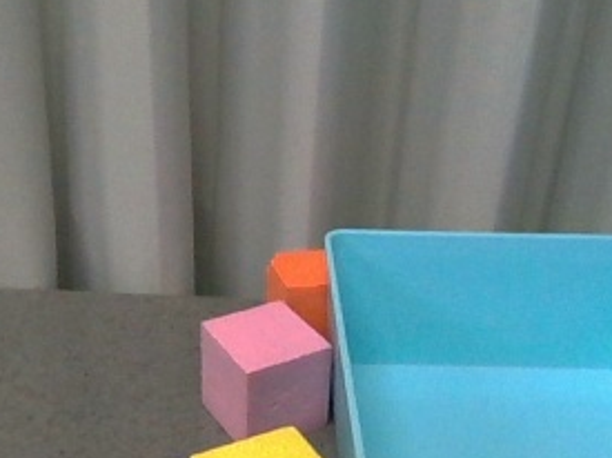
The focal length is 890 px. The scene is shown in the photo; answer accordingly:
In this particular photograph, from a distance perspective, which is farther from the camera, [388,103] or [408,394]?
[388,103]

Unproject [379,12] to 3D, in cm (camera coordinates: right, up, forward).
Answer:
(5.2, 15.9, 68.0)

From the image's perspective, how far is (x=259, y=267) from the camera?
2.467 feet

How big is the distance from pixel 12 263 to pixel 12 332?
76mm

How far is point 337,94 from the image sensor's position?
2.189 ft

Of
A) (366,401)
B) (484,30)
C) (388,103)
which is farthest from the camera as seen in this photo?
(388,103)

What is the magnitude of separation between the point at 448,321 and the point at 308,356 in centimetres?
13.8

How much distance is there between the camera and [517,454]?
1.801 feet

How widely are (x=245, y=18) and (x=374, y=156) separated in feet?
0.50

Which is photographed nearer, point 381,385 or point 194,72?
point 381,385

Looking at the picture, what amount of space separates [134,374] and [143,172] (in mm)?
158

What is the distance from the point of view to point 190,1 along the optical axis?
2.104ft

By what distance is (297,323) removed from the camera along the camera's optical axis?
552mm

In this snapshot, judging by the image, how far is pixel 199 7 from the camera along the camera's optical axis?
2.145 ft

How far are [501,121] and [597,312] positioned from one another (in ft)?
0.51

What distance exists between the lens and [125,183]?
0.68 meters

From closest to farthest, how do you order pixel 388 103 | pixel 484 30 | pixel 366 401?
pixel 366 401, pixel 484 30, pixel 388 103

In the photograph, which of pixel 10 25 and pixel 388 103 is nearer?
pixel 10 25

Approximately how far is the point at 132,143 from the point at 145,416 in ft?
0.69

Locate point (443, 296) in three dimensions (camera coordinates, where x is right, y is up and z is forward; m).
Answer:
(0.092, -0.047, 0.614)

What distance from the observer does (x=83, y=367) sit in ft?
2.00

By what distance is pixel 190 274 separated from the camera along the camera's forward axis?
28.79 inches

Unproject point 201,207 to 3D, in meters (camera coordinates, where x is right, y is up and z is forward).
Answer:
(-0.087, 0.016, 0.725)
